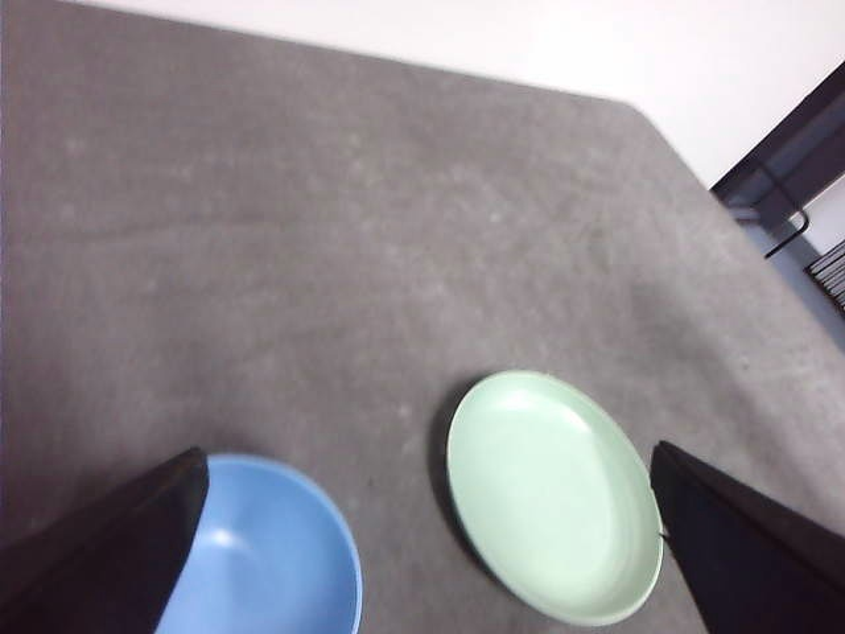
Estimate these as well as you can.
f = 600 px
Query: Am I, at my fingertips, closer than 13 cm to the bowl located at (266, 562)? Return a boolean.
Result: False
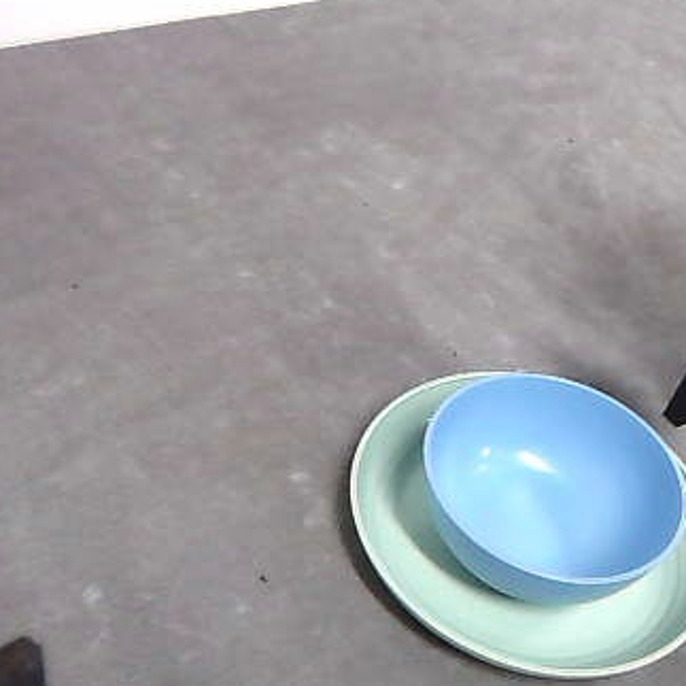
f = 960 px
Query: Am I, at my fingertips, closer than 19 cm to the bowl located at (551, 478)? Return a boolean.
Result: False
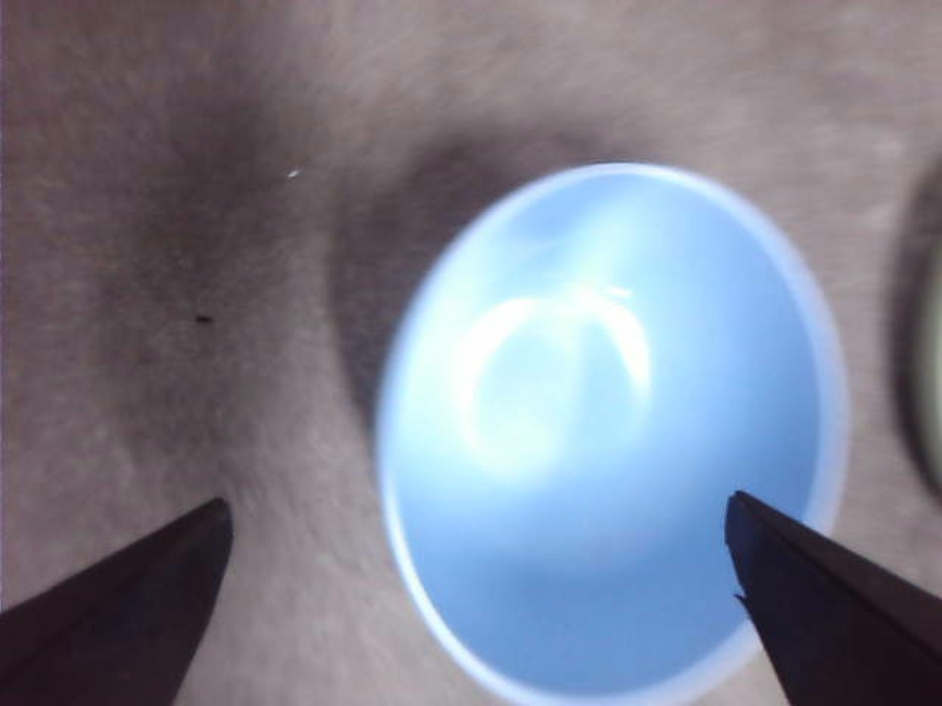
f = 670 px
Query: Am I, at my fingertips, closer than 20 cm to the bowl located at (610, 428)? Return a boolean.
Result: True
